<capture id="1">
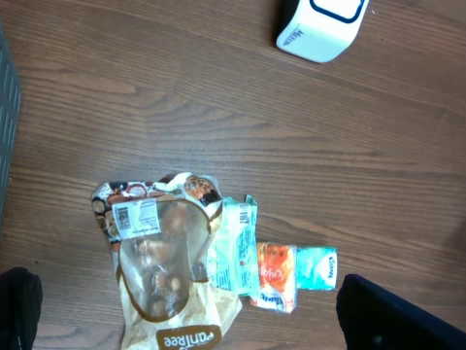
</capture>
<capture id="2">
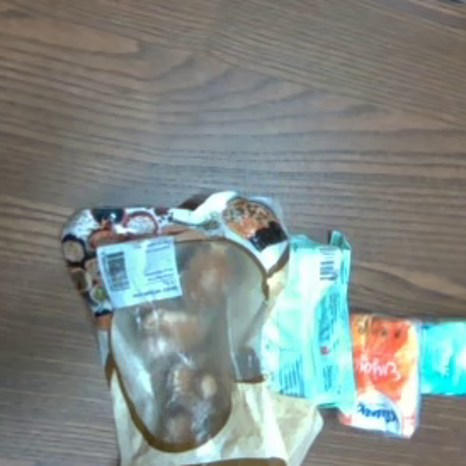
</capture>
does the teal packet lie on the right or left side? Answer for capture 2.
Right.
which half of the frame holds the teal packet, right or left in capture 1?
Right.
